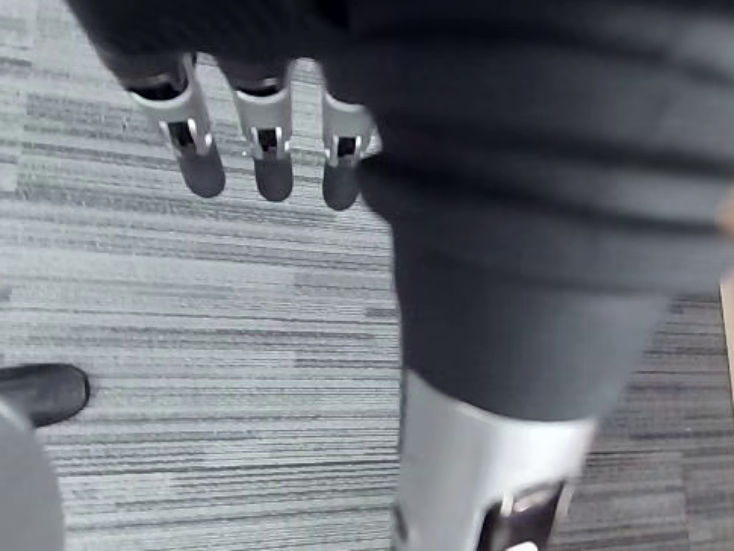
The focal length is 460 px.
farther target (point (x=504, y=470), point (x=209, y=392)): Point (x=209, y=392)
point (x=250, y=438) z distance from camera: 541 mm
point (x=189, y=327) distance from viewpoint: 535 mm
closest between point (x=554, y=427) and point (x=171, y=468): Point (x=554, y=427)
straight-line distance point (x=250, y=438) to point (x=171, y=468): 93 mm
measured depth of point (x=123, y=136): 540 mm
